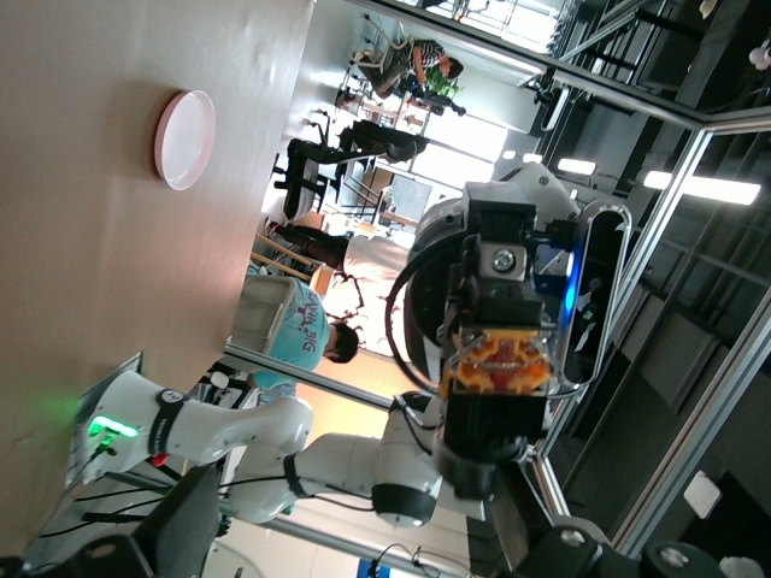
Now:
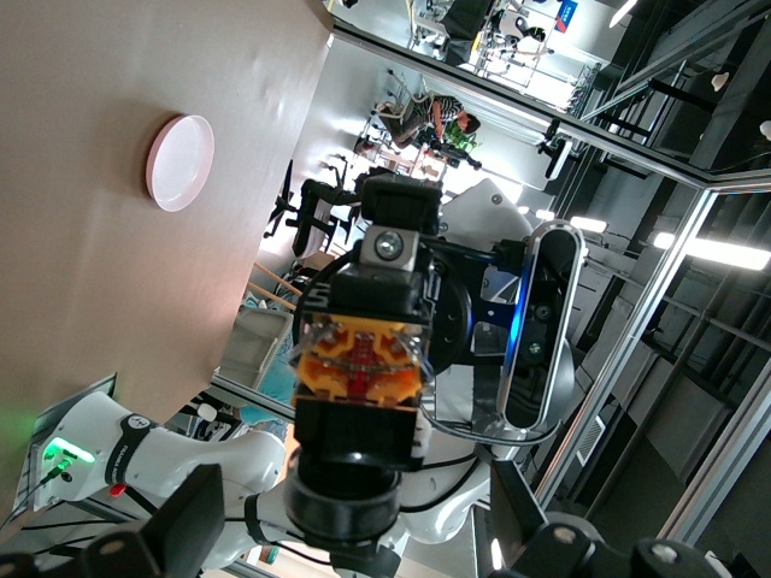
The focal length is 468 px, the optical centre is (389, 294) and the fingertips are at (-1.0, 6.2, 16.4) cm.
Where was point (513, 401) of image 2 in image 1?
[569, 360]
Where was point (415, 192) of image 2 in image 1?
[514, 209]
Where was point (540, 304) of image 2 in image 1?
[592, 276]
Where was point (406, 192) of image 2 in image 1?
[507, 209]
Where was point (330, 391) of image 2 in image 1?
[480, 385]
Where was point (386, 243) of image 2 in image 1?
[500, 259]
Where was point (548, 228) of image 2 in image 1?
[598, 209]
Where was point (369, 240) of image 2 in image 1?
[486, 257]
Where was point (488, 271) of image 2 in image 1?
[539, 248]
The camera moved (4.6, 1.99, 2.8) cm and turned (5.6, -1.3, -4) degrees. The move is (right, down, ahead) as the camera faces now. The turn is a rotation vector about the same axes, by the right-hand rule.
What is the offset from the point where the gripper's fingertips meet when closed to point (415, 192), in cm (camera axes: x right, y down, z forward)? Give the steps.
In image 1: (514, 209)
Lens distortion: small
With the camera's turn undone = (514, 209) rotated by (-5.6, 1.3, 4) degrees = (528, 264)
Disparity in x = 528 - 415 = 113 px
Pixels from centre = 528 - 389 = 139 px
Depth = (focal length × move right - pixels from centre × move ahead) / disparity = (468 × 4.6 - 139 × 2.8) / 113 = (2152.8 - 389.2) / 113 = 1763.6 / 113 = 15.6 cm
Right of the camera = (x - centre x) × depth / focal length = (415 - 389) × 15.6 / 468 = 0.9 cm
Down from the camera = (y - centre y) × depth / focal length = (192 - 294) × 15.6 / 468 = -3.4 cm
Offset = (right, down, depth) - fingertips = (0.9, -3.4, 15.6) - (-1.0, 6.2, 16.4) = (1.9, -9.6, -0.8) cm
Would the fingertips close on that exact spot? no
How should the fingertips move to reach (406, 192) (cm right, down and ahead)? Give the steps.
In image 1: (507, 209)
Lens distortion: small
With the camera's turn undone = (507, 209) rotated by (-5.6, 1.3, 4) degrees = (521, 264)
Disparity in x = 521 - 406 = 115 px
Pixels from centre = 521 - 389 = 132 px
Depth = (focal length × move right - pixels from centre × move ahead) / disparity = (468 × 4.6 - 132 × 2.8) / 115 = (2152.8 - 369.6) / 115 = 1783.2 / 115 = 15.5 cm
Right of the camera = (x - centre x) × depth / focal length = (406 - 389) × 15.5 / 468 = 0.6 cm
Down from the camera = (y - centre y) × depth / focal length = (192 - 294) × 15.5 / 468 = -3.4 cm
Offset = (right, down, depth) - fingertips = (0.6, -3.4, 15.5) - (-1.0, 6.2, 16.4) = (1.6, -9.6, -0.9) cm
Would the fingertips close on that exact spot? no
